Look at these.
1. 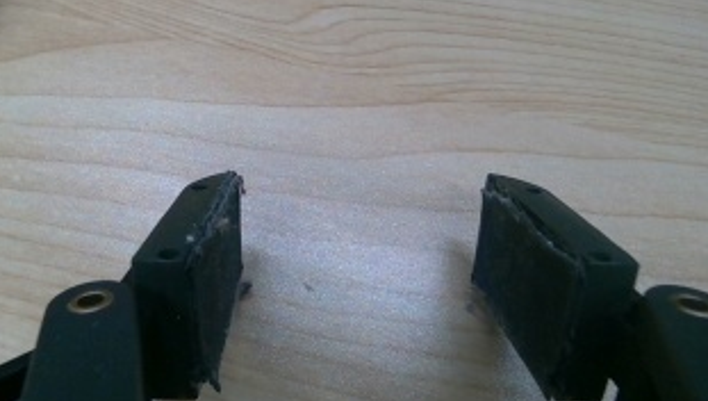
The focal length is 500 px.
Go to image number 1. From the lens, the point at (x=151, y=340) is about 6.7 cm away.
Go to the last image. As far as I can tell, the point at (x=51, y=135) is 12.0 cm from the camera.
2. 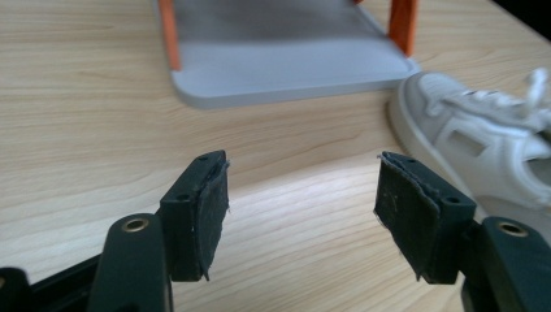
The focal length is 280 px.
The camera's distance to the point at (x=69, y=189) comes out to 15.3 cm.
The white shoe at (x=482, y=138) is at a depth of 17.9 cm.
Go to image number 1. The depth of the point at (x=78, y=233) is 10.7 cm.
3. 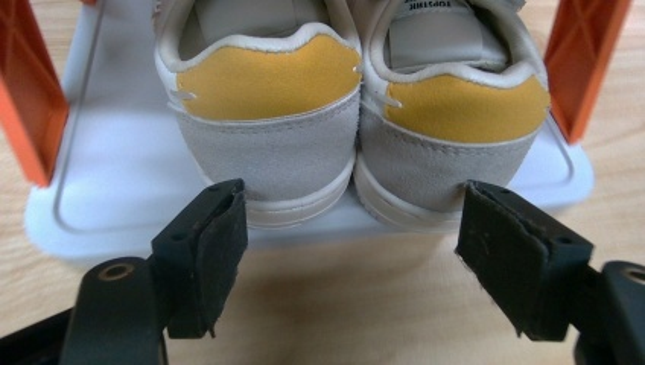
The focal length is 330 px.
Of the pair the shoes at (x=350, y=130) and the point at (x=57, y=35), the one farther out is the point at (x=57, y=35).
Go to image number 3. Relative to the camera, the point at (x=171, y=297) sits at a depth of 6.7 cm.
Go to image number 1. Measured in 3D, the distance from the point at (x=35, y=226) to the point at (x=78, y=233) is 1.0 cm.
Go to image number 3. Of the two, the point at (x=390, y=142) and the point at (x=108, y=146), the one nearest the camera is the point at (x=390, y=142).
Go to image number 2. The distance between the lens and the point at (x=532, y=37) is 45.9 cm.
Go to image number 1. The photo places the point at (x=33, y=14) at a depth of 14.0 cm.
